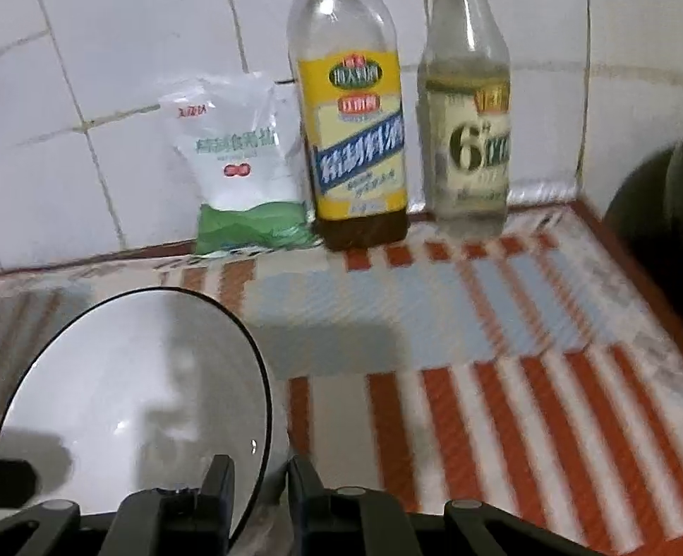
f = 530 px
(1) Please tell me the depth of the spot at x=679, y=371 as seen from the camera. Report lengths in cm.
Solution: 30 centimetres
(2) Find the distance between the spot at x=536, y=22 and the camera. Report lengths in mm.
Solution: 394 millimetres
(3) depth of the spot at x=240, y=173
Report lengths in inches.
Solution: 16 inches
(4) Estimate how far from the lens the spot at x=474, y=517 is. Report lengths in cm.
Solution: 8 centimetres
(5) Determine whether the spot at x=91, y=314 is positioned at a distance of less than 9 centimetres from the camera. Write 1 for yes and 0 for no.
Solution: 0
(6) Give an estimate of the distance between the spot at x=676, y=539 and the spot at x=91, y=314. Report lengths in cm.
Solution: 29 centimetres
